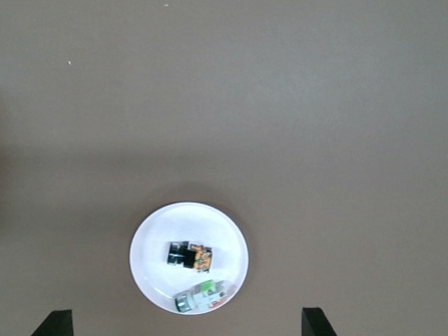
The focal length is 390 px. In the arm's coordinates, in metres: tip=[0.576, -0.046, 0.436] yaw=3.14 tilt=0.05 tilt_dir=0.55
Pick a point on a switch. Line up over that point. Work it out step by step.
Switch: pixel (191, 256)
Where the gripper would land: (215, 172)
Gap right in the image: about -0.038 m
Gap up in the image: about -0.126 m
Image right, in the arm's axes = (cos(yaw), sin(yaw)) = (cos(3.14), sin(3.14)) = (-1.000, 0.002)
Image up, in the arm's axes = (-sin(yaw), cos(yaw)) = (-0.002, -1.000)
Move = gap right * image right + gap up * image up = -0.038 * (-1.000, 0.002) + (-0.126) * (-0.002, -1.000) = (0.038, 0.126) m
Goal = tip + move = (0.576, -0.046) + (0.038, 0.126) = (0.614, 0.080) m
Length of the move = sqrt(0.038^2 + 0.126^2) = 0.132 m
Lined up before moving (within 0.02 m)? 0.132 >= 0.02, so no
